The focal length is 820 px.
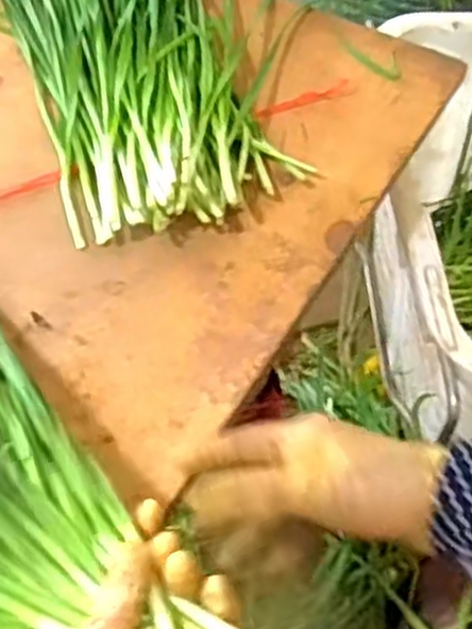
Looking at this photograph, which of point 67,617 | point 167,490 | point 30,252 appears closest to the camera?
point 67,617

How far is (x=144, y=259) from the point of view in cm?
58.6

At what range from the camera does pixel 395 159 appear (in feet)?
2.124

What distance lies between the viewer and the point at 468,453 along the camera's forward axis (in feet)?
1.221

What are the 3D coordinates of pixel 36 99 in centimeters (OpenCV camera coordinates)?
(-16.6, -18.0, 68.1)

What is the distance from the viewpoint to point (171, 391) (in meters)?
0.526

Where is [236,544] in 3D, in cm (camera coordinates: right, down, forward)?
(0.1, 11.9, 44.1)

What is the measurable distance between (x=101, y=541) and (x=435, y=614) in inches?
11.49

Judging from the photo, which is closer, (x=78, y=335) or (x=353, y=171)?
(x=78, y=335)

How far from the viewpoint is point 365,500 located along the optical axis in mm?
378

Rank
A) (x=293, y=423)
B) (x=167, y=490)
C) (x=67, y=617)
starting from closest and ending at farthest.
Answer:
(x=67, y=617), (x=293, y=423), (x=167, y=490)

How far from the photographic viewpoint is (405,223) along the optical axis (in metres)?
0.700

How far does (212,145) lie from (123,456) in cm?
24.7

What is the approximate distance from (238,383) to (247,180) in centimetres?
17.1

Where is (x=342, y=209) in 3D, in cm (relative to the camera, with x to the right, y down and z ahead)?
(8.0, -7.9, 61.1)

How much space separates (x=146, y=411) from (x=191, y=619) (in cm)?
17.9

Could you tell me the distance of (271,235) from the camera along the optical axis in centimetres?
60.1

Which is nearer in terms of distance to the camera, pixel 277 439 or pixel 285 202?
pixel 277 439

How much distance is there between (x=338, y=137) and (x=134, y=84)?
17.0 centimetres

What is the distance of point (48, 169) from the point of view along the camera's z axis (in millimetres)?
634

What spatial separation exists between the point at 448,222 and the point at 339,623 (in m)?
0.573

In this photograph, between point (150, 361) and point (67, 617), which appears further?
point (150, 361)

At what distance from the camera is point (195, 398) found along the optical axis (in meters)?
0.522
